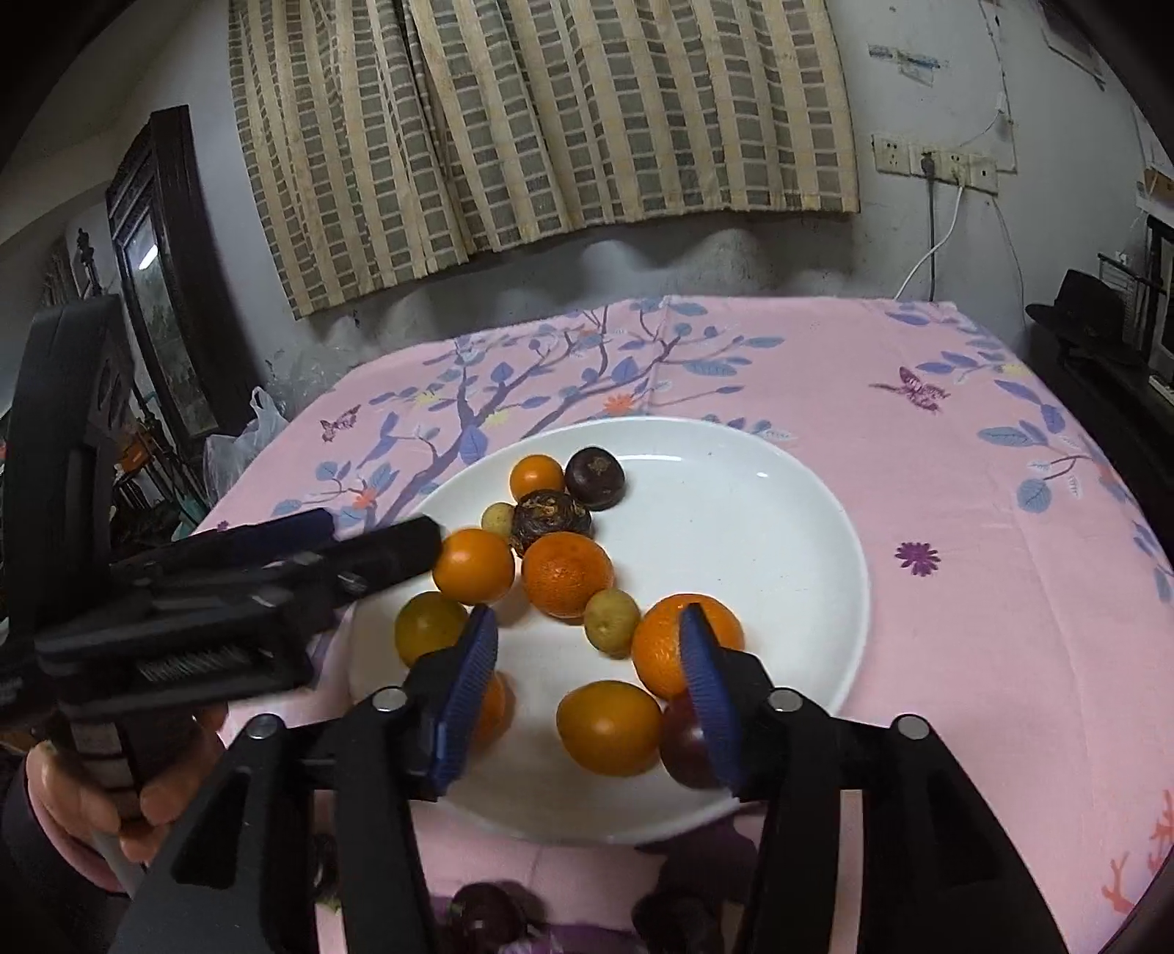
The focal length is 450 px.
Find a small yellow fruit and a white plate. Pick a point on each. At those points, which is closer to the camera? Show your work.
Small yellow fruit: at (613, 614), depth ≈ 18.9 cm
White plate: at (723, 514), depth ≈ 24.9 cm
Compare the depths: 18.9 < 24.9
Closer to the camera: small yellow fruit
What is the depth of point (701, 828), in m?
0.134
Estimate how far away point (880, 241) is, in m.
0.704
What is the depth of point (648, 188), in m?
0.705
